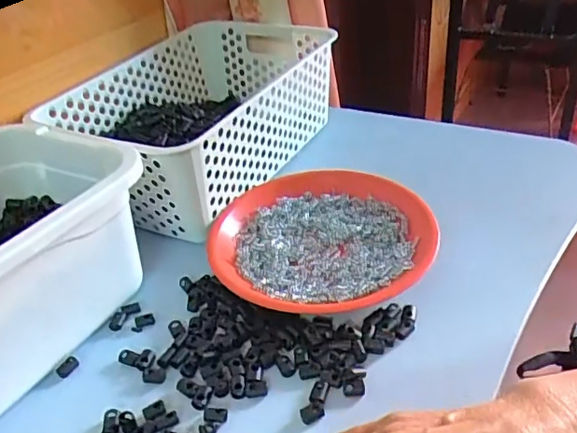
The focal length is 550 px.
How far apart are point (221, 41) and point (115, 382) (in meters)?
0.468

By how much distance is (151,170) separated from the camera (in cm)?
46.8

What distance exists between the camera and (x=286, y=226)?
50.7 centimetres

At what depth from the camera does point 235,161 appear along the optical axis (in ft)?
1.696

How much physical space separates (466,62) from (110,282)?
1.651 meters

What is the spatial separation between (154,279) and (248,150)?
152mm

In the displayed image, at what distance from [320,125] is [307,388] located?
365 mm

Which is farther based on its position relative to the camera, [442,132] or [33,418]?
[442,132]

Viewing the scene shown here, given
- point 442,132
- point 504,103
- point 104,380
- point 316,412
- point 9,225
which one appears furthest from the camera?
point 504,103

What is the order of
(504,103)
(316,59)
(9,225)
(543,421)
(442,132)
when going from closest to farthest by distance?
(543,421) → (9,225) → (316,59) → (442,132) → (504,103)

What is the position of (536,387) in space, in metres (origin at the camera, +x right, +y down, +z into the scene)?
(0.131, 0.091, 0.289)

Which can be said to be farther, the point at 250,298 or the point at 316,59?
the point at 316,59

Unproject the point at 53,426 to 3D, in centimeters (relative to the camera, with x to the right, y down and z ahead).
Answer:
(-15.7, 14.1, 36.5)

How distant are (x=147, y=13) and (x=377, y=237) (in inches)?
15.92

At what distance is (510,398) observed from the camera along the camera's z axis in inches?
11.25

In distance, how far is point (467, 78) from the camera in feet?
6.279

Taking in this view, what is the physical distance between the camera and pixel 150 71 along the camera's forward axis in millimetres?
643

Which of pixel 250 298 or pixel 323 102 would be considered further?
pixel 323 102

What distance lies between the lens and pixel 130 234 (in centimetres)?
44.8

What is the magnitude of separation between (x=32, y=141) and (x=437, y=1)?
1.462 metres

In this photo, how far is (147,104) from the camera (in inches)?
25.43

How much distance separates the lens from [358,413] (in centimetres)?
35.6

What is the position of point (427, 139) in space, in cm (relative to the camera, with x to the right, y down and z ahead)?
(17.0, -9.5, 67.0)
